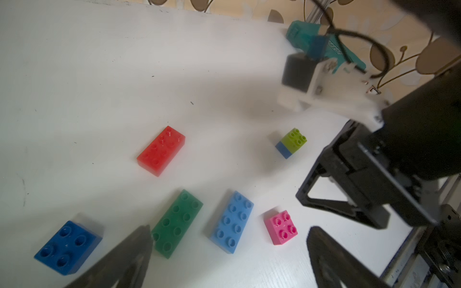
Input: Must the jaws be moved left so they line up with the green brick near <168, 231>?
[1] No
[2] Yes
Output: 2
Input: How far in front of the tool tip does the green brick near <168, 231> sit along the approach axis, ignoring sideways offset?
[1] 12 cm
[2] 26 cm
[3] 57 cm
[4] 5 cm
Output: 4
